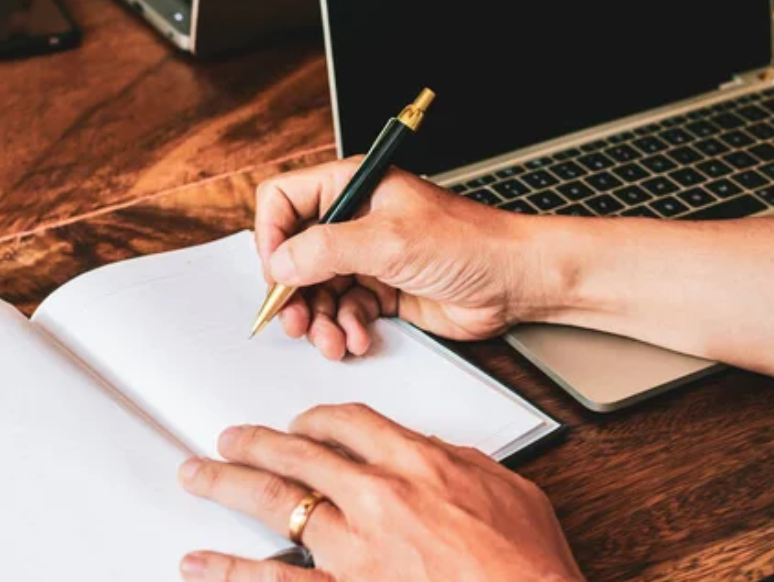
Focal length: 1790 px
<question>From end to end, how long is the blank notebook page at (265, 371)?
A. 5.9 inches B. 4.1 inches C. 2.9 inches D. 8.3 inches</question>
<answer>D</answer>
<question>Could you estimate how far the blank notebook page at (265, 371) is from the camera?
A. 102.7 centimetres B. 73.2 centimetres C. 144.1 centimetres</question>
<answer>B</answer>
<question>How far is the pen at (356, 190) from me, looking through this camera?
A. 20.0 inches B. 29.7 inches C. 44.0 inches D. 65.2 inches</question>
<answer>B</answer>
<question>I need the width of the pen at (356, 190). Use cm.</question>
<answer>1.0 centimetres.</answer>
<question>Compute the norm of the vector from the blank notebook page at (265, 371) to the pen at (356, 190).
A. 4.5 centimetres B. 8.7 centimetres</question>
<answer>B</answer>
